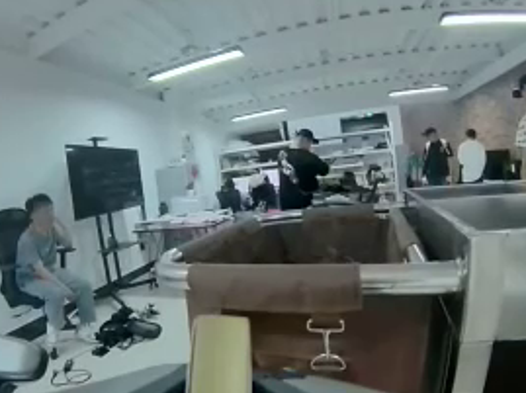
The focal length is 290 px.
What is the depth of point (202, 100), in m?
4.998
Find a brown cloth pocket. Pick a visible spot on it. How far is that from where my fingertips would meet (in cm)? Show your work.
Where the fingertips would meet: pixel (204, 357), depth: about 10.7 cm
Brown cloth pocket: pixel (304, 288), depth: about 22.8 cm
Forward = object depth - fingertip depth = 22.8 - 10.7 = 12.1 cm
Right of the fingertips: about 7.2 cm
Down from the fingertips: about 0.3 cm
Total distance = sqrt(forward^2 + right^2 + down^2) = sqrt(12.1^2 + 7.2^2 + 0.3^2) = 14.1 cm
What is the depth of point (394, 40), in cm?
328.2
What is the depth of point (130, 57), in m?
3.450
